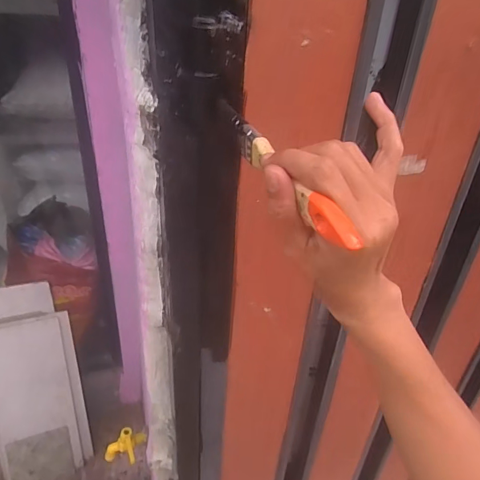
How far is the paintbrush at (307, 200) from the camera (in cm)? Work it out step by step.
Opposite edges: (220, 112), (362, 245)
Actual span across the view ~ 11.9 cm
Apparent span = sqrt((362 - 220)**2 + (245 - 112)**2) = 195 px
Focal length ~ 400 px
Depth = focal length * actual span / apparent span = 400 * 11.9 / 195 = 24.4 cm
